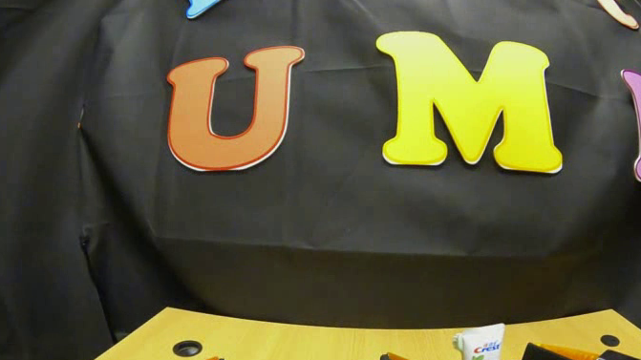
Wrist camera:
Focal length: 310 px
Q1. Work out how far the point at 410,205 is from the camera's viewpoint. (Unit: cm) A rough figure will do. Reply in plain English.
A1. The point at 410,205 has a depth from the camera of 49 centimetres.

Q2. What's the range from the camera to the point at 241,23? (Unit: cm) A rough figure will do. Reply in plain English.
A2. The distance between the lens and the point at 241,23 is 58 centimetres.

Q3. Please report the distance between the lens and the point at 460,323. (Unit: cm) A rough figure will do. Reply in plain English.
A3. The camera depth at the point at 460,323 is 46 centimetres.

